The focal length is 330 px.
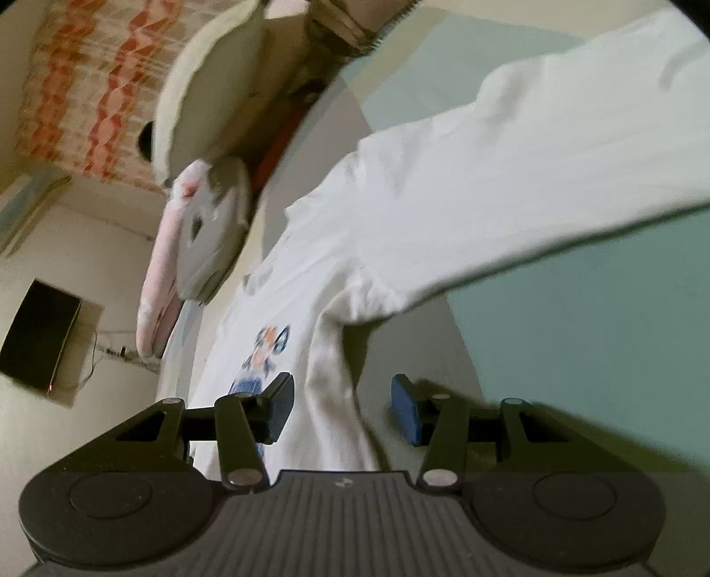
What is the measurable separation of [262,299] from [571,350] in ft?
1.113

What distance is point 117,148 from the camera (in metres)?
1.975

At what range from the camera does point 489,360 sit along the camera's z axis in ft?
0.428

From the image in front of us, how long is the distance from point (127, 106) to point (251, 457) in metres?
2.764

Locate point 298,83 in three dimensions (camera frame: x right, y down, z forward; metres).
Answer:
(-0.087, -0.416, 0.518)

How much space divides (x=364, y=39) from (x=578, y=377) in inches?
22.46

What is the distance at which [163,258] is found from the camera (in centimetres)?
94.5

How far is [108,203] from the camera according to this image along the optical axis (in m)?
2.279

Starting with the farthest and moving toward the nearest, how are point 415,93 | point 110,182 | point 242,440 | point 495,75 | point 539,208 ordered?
point 110,182
point 415,93
point 495,75
point 539,208
point 242,440

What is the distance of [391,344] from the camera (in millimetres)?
186

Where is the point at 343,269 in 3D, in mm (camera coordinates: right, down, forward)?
(-1, -24, 225)

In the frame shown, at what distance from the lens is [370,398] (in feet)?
0.611

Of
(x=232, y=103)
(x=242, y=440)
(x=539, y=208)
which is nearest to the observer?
(x=242, y=440)

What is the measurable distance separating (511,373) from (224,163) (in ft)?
2.361

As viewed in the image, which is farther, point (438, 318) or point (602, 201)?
point (438, 318)

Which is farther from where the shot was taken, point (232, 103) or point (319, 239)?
point (232, 103)

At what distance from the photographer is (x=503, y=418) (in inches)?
3.08

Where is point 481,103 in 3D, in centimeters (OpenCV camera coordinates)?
(8.4, -12.3, 16.2)

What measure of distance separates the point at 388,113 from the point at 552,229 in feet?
0.769

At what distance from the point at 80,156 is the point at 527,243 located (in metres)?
3.155

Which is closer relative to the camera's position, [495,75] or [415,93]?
[495,75]

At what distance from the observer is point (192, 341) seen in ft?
2.451

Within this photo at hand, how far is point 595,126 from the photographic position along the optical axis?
9.7 centimetres
